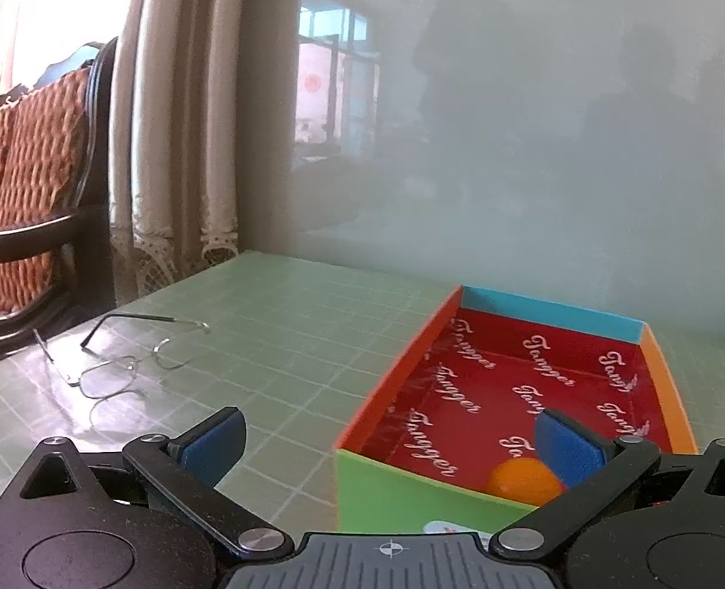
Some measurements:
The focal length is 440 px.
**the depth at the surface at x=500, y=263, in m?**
0.543 meters.

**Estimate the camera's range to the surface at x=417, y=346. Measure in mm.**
271 millimeters.

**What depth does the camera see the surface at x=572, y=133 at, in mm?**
458 millimeters.

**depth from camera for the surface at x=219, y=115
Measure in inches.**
23.2 inches.

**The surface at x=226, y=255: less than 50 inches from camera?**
Yes.

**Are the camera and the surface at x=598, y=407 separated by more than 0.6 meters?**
No.

